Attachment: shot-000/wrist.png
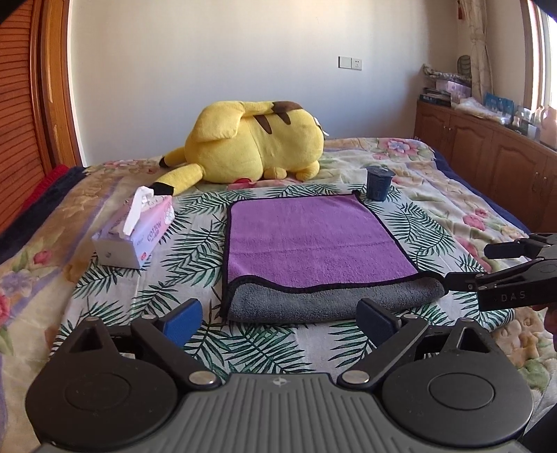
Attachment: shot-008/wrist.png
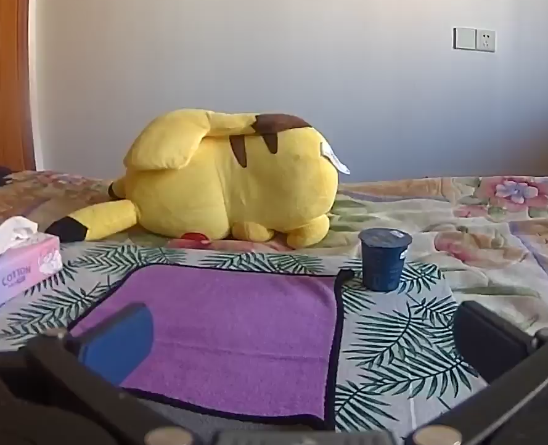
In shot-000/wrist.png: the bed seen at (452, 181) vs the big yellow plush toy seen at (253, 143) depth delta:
10.8 cm
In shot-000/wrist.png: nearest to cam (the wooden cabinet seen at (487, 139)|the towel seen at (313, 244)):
the towel
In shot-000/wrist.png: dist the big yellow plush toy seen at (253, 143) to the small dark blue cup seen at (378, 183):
33.4 cm
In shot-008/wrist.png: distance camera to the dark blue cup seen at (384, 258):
55.4 cm
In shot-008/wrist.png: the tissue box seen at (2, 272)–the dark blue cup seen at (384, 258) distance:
48.5 cm
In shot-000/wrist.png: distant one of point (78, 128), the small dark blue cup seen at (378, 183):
point (78, 128)
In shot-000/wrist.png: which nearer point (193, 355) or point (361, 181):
point (193, 355)
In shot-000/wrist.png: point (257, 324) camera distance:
28.9 cm
